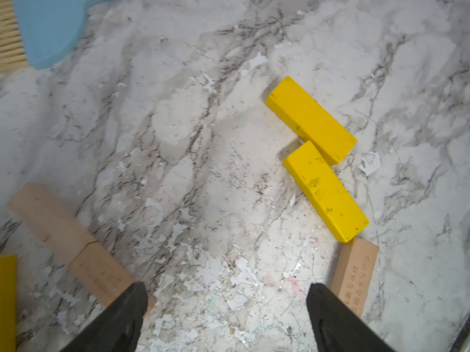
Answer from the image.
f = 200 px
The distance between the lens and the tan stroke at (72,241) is 172 mm.
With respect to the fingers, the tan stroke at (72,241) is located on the left.
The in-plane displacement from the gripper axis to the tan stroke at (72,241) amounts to 133 mm left and 35 mm down.
